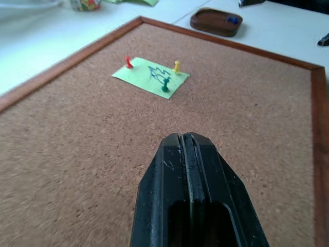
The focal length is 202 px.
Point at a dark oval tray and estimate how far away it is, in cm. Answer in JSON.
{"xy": [205, 26], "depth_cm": 32.6}
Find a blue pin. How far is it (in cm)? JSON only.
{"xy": [233, 20], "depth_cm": 34.4}
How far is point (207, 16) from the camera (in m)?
0.347
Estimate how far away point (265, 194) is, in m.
0.145
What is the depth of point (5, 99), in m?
0.188
